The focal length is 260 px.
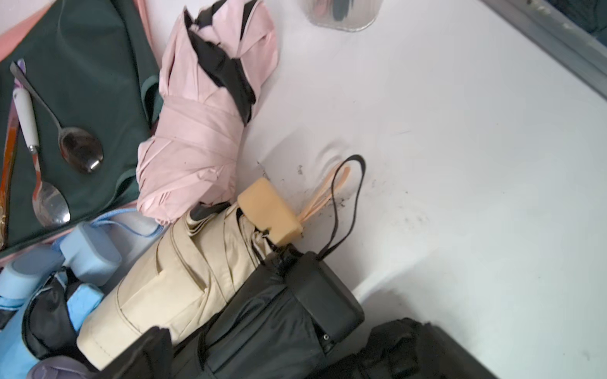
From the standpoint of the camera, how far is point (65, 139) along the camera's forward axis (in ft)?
0.862

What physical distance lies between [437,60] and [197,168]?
0.206 metres

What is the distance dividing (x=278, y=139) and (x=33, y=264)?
244 millimetres

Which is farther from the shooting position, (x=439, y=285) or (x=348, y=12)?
(x=348, y=12)

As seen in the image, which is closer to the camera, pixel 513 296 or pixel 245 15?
pixel 513 296

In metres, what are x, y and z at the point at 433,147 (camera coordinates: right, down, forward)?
(0.099, -0.030, 0.206)

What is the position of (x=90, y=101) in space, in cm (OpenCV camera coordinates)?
(-23.0, -8.8, 27.0)

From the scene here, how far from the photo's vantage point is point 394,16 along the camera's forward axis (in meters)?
0.229

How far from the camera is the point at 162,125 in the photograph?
0.193 m

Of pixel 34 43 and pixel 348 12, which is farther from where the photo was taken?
pixel 34 43

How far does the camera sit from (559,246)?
0.590 feet

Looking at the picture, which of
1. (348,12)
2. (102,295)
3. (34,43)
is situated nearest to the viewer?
(102,295)

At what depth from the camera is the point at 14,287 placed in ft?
0.682

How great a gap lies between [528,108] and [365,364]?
0.662 feet

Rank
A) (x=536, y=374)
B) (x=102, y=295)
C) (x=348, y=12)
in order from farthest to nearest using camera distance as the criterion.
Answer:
(x=348, y=12) > (x=102, y=295) > (x=536, y=374)

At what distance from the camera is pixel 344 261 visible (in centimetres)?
20.5

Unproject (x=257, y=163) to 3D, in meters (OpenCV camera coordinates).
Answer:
(-0.042, -0.022, 0.233)

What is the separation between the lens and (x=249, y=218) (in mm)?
177

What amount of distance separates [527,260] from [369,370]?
0.128 metres

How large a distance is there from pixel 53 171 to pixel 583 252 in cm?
46.4

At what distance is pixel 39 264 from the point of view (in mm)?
225

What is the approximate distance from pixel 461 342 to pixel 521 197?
0.335ft

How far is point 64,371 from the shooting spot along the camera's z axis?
18.1 centimetres
